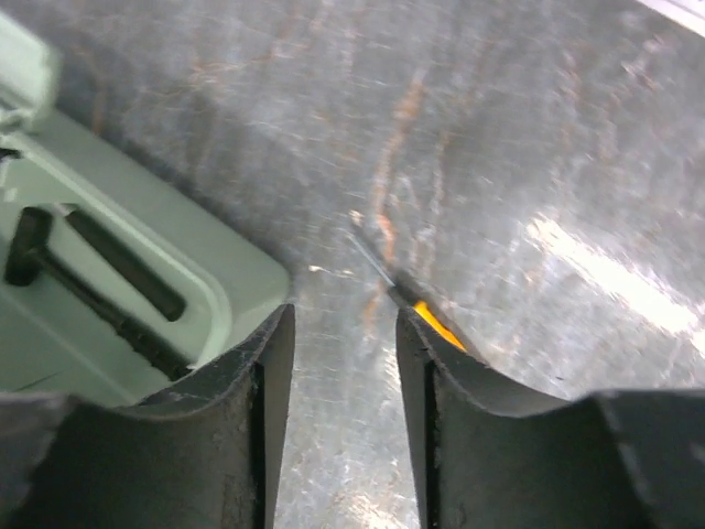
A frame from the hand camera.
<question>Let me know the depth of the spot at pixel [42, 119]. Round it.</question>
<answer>25 cm.</answer>
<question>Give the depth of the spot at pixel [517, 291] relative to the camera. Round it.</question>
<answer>Close to 27 cm.</answer>
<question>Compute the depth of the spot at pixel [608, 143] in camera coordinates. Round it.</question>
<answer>Roughly 24 cm from the viewpoint.</answer>
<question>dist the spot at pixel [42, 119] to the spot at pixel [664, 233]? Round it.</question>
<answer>Best guess: 36 cm.</answer>
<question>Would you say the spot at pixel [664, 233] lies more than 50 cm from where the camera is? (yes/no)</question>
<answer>No.</answer>
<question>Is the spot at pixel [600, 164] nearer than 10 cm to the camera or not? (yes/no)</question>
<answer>No.</answer>
